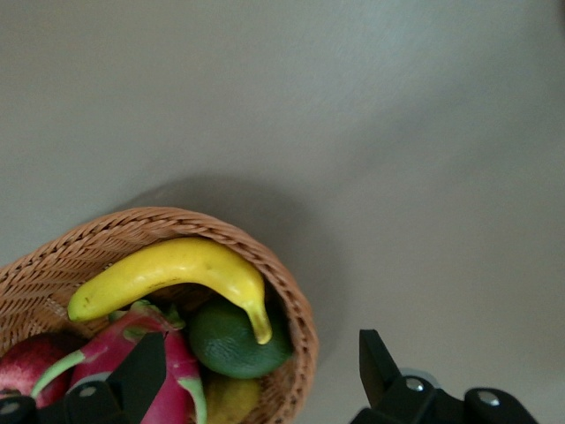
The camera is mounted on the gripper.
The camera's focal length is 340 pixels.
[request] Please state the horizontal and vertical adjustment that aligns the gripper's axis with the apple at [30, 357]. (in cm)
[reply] 20.3 centimeters to the left, 7.5 centimeters down
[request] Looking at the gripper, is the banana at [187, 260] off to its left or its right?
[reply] left
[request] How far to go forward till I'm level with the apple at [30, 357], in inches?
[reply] 4.6 inches
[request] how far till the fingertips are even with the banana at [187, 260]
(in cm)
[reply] 11.4 centimeters
